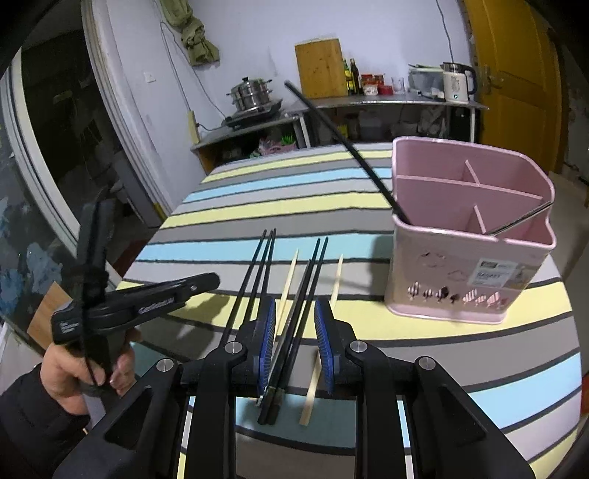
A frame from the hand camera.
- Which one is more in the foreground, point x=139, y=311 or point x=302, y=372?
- point x=139, y=311
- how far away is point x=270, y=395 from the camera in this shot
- ~6.8 in
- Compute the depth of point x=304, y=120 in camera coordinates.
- ~42.8 in
